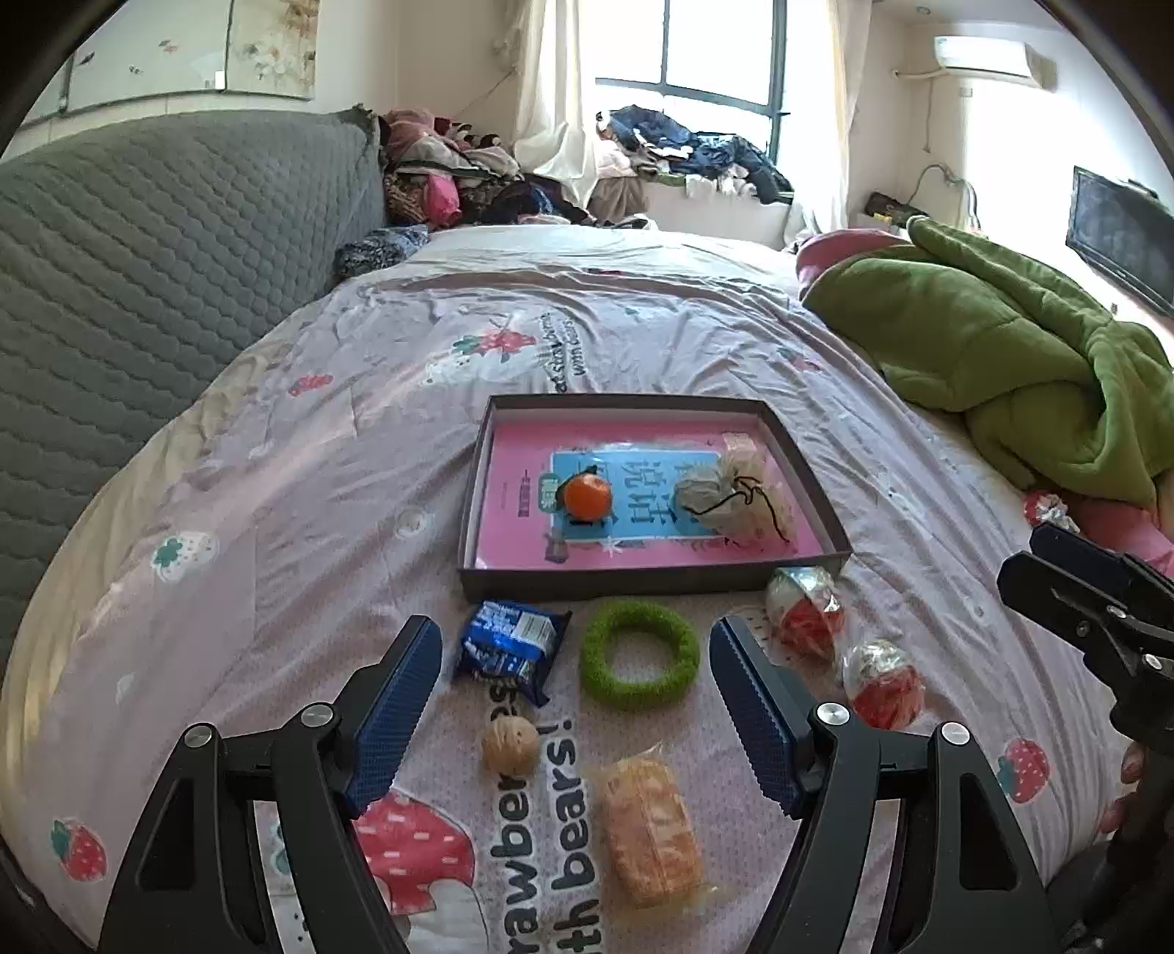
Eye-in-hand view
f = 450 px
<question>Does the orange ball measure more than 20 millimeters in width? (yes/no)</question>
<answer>yes</answer>
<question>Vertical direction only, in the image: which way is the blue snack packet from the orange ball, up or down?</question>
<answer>down</answer>
